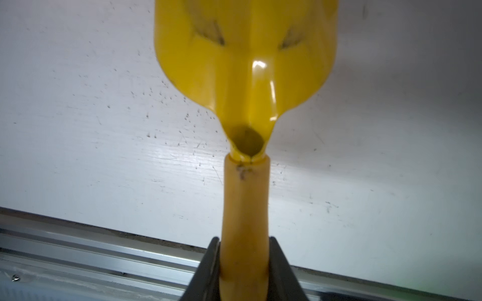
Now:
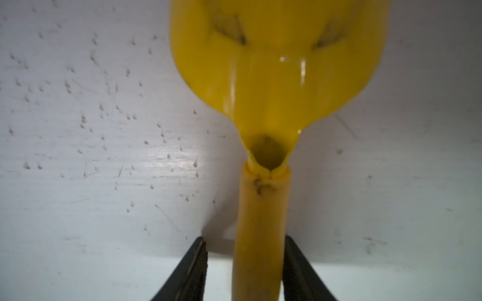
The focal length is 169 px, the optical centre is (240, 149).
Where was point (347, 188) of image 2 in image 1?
[317, 169]
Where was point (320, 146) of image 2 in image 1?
[304, 144]
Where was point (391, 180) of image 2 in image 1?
[341, 168]
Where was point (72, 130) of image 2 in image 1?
[177, 119]
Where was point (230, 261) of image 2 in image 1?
hidden
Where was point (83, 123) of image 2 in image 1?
[184, 116]
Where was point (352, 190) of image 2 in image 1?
[320, 171]
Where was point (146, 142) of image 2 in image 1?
[214, 130]
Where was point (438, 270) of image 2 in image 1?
[368, 229]
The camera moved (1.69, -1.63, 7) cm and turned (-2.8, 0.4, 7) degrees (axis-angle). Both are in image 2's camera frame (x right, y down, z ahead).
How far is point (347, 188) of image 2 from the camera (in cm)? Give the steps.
In image 1: (317, 169)
Lens distortion: small
Without the rotation = (317, 169) rotated by (2.8, -0.4, -7) degrees = (317, 151)
Parallax in y = 151 − 188 = -37 px
Pixels from centre = 151 − 149 = 2 px
Depth = (focal length × move down − pixels from centre × move ahead) ÷ parallax = (169 × (-1.63) − 2 × 7) ÷ (-37) = (-275.47 − 14) ÷ (-37) = -289.47 ÷ (-37) = 7.8 cm
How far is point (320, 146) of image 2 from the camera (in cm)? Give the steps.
In image 1: (304, 144)
Lens distortion: small
Without the rotation = (304, 144) rotated by (2.8, -0.4, -7) degrees = (301, 128)
Parallax in x = 301 − 320 = -19 px
Pixels from centre = 301 − 240 = 61 px
Depth = (focal length × move right − pixels from centre × move ahead) ÷ parallax = (169 × 1.69 − 61 × 7) ÷ (-19) = (285.61 − 427) ÷ (-19) = -141.39 ÷ (-19) = 7.4 cm
